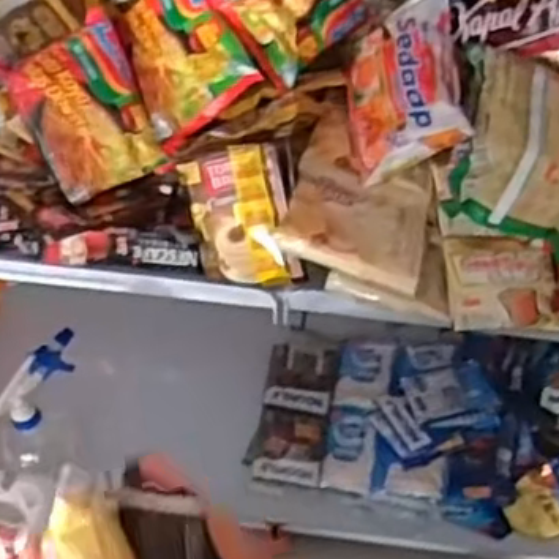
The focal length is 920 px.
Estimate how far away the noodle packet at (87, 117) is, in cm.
73.8
